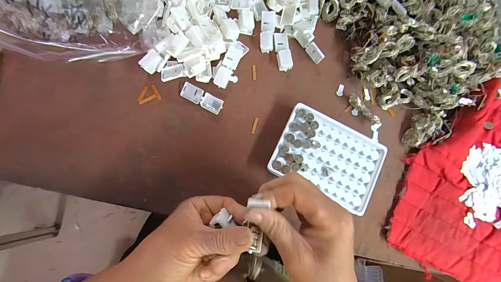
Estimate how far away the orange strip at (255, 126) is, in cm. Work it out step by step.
Endpoints: (256, 117), (252, 133)
True span: about 2.3 cm
Span in the image = sqrt((256 - 252)^2 + (133 - 117)^2) = 16 px
Focal length: about 240 px
Depth = focal length * true span / span in the image = 240 * 2.3 / 16 = 34.5 cm
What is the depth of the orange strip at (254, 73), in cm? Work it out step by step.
Endpoints: (253, 64), (254, 80)
True span: about 2.1 cm
Span in the image = sqrt((254 - 253)^2 + (80 - 64)^2) = 16 px
Depth = focal length * true span / span in the image = 240 * 2.1 / 16 = 31.5 cm
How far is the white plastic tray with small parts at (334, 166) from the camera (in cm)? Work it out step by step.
Endpoints: (280, 135), (376, 181)
True span: about 13.6 cm
Span in the image = sqrt((376 - 280)^2 + (181 - 135)^2) = 106 px
Depth = focal length * true span / span in the image = 240 * 13.6 / 106 = 30.8 cm
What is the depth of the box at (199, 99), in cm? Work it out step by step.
Endpoints: (181, 88), (221, 109)
True span: about 5.8 cm
Span in the image = sqrt((221 - 181)^2 + (109 - 88)^2) = 45 px
Depth = focal length * true span / span in the image = 240 * 5.8 / 45 = 30.9 cm
